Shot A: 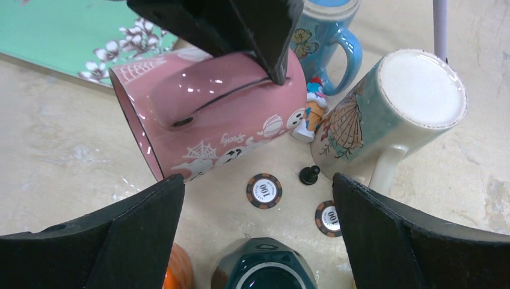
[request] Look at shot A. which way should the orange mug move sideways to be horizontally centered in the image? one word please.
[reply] right
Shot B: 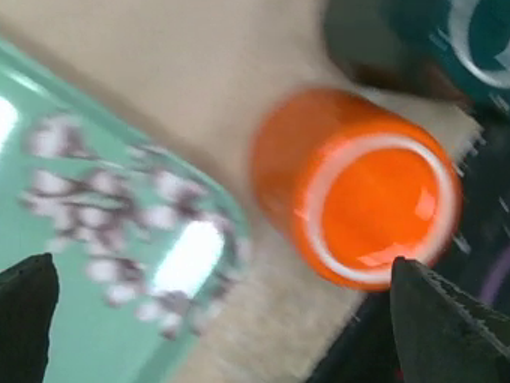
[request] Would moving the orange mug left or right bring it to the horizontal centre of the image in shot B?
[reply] left
